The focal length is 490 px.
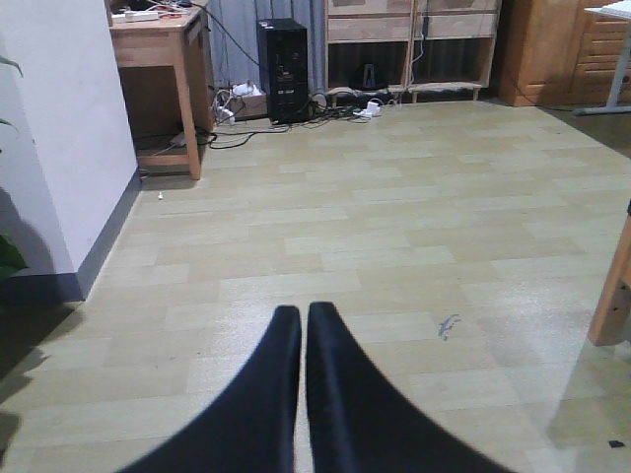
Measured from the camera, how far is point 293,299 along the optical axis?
1.575m

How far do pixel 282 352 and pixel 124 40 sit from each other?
2.287 m

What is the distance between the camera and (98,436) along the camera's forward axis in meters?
1.152

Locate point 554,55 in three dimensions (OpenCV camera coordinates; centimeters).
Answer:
(162.2, -105.6, 320.4)

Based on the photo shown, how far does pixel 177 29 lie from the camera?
82.63 inches

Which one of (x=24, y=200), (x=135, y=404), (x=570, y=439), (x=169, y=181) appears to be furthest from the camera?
(x=169, y=181)

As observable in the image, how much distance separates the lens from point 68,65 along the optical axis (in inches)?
62.21

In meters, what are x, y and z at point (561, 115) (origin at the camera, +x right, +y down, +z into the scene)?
(1.649, -0.656, 3.169)

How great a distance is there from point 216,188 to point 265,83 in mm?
1167

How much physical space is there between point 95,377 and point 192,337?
0.891 feet

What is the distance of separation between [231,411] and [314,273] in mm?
1633

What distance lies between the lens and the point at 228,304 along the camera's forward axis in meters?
1.564

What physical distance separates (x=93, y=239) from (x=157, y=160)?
29.98 inches

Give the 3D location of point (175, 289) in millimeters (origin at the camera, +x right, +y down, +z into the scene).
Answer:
(-434, 242, 1642)

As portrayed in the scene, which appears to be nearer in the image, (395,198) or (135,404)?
(135,404)

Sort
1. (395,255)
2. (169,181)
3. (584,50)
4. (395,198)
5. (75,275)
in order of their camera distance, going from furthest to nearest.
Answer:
(584,50)
(169,181)
(395,198)
(395,255)
(75,275)

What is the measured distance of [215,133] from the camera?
3059 millimetres

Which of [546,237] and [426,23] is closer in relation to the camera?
[546,237]

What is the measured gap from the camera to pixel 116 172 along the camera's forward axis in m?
2.001

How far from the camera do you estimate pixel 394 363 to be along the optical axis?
132.2 centimetres

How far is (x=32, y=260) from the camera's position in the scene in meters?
1.499

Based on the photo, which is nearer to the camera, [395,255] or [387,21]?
[395,255]

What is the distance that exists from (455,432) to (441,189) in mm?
1311
